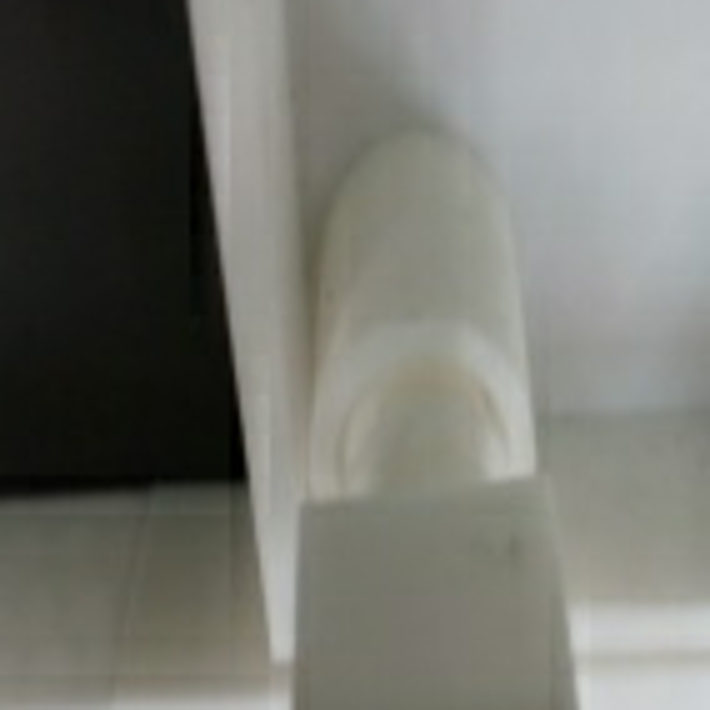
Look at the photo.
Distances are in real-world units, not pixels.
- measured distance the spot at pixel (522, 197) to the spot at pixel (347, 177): 3.0 centimetres
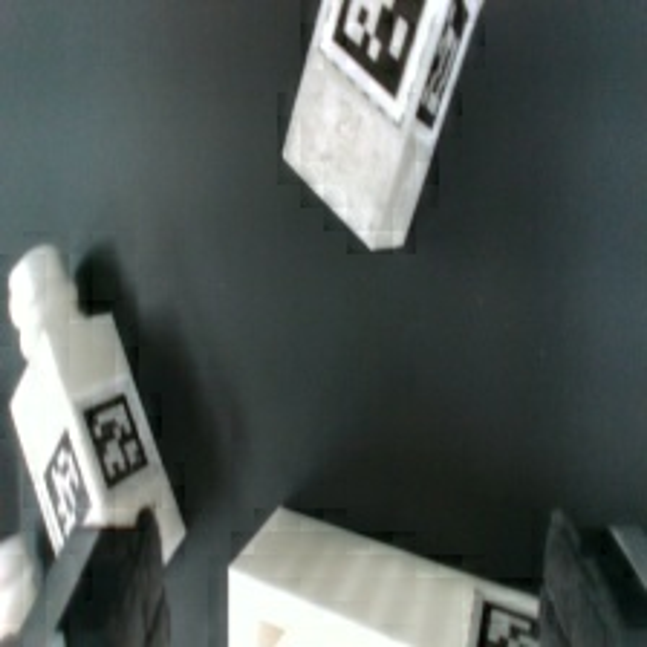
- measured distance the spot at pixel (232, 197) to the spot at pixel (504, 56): 9.6 centimetres
